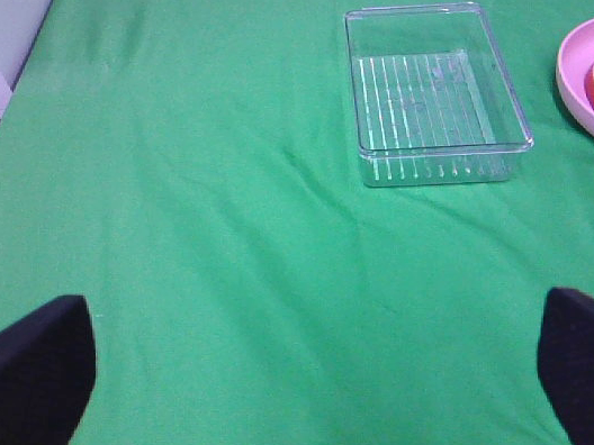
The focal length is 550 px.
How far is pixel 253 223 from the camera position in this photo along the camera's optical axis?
0.439m

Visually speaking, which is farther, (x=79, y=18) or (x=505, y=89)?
(x=79, y=18)

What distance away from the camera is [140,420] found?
0.357 m

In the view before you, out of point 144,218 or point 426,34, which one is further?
point 426,34

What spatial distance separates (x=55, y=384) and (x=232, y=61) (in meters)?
0.495

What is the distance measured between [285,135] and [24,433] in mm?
415

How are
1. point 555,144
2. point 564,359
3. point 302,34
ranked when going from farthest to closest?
point 302,34
point 555,144
point 564,359

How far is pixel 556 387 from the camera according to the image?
0.378ft

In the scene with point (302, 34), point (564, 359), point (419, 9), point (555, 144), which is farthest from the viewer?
point (302, 34)

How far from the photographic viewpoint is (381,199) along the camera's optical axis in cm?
44.7

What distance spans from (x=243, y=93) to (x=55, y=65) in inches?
7.89

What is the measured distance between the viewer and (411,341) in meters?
0.375

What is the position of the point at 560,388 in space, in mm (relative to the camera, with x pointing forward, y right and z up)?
(114, 53, -33)

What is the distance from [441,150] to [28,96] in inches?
15.57

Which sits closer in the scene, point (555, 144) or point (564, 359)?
point (564, 359)

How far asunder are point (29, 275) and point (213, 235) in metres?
0.135

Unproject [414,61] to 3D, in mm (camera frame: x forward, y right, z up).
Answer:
(548, 119, 163)

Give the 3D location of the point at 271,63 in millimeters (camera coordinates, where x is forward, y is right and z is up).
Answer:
(556, -26, 162)

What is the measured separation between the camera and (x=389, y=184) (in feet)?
1.487

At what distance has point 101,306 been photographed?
0.404m

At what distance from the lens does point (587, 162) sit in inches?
18.08

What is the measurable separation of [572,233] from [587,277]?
0.038 metres

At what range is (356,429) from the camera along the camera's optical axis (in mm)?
345
